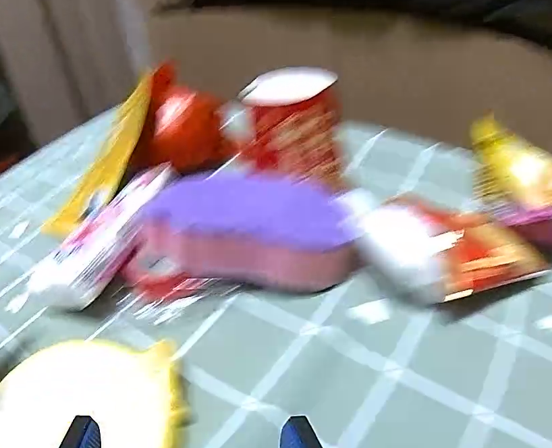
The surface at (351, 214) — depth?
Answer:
about 20.5 centimetres
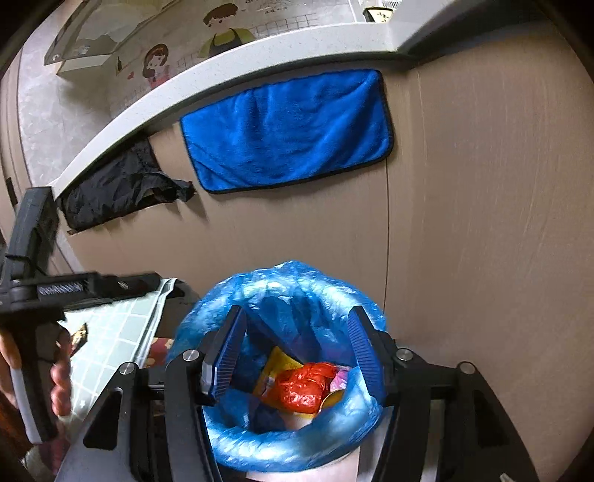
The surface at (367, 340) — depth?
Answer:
about 8.8 centimetres
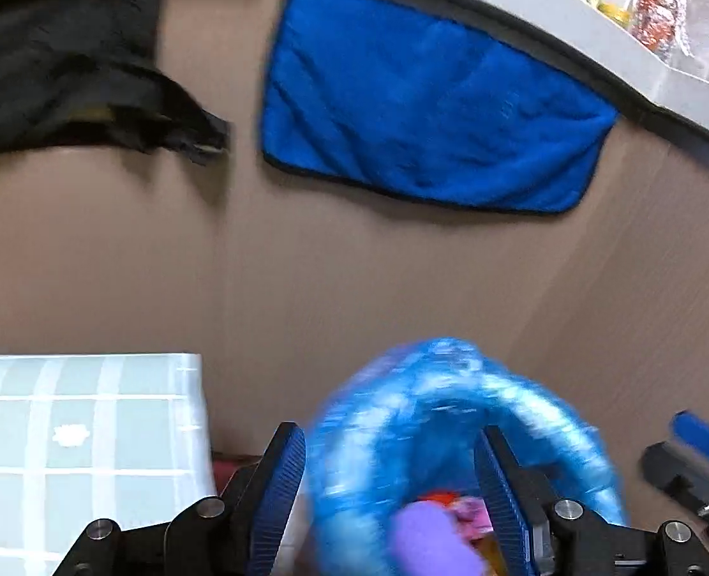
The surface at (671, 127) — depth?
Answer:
about 28.8 centimetres
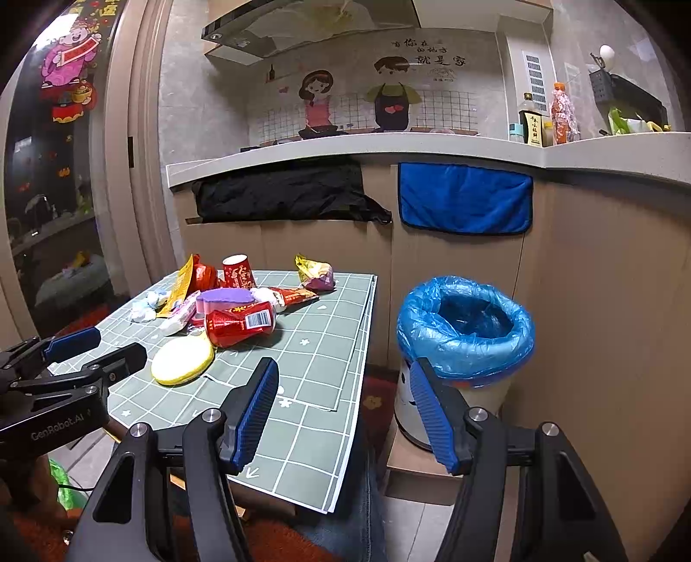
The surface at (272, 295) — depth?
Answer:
about 44.0 centimetres
